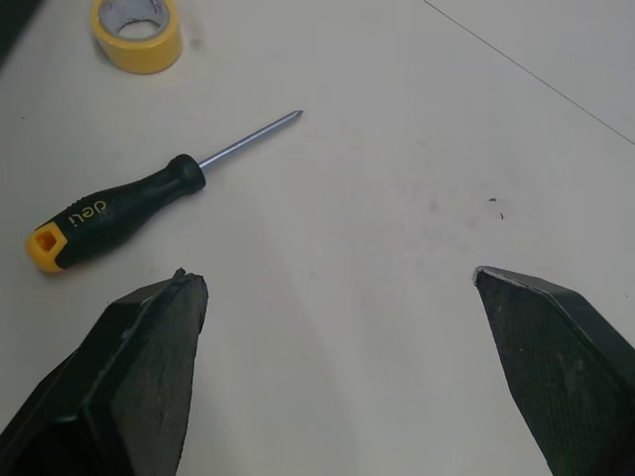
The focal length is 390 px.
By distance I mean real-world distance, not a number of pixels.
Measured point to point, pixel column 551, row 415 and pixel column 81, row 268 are eighteen centimetres apart.
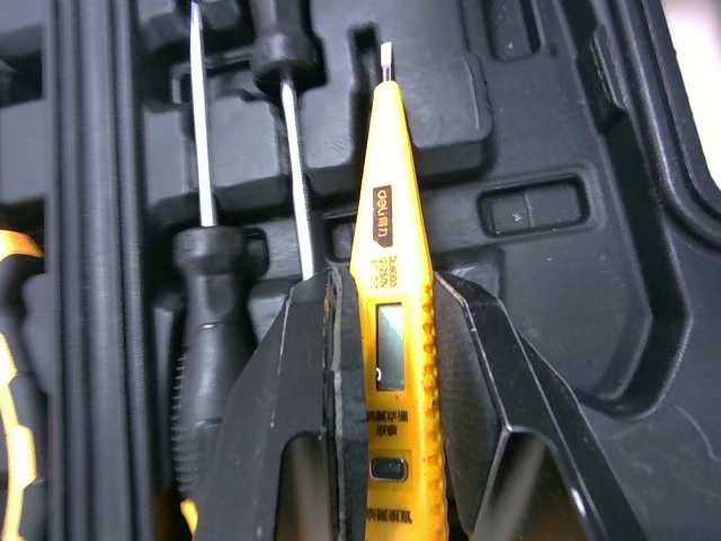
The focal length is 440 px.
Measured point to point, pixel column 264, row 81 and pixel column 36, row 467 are eleven centimetres apart.
